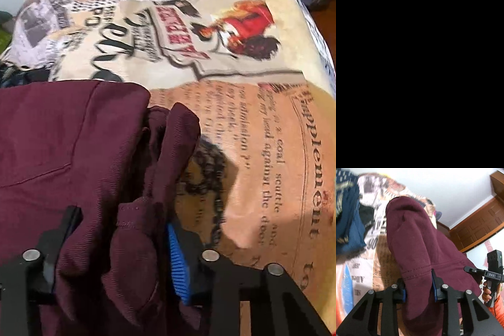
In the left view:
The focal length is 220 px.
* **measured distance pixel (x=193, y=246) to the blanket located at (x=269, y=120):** 14 centimetres.
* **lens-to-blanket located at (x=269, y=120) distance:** 18 centimetres.
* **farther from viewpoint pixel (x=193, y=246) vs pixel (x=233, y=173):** Pixel (x=233, y=173).
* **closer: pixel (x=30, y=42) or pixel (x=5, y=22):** Pixel (x=30, y=42).
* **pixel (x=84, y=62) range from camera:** 29 centimetres.
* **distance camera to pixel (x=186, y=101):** 21 centimetres.
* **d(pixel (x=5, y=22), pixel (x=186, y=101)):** 178 centimetres.
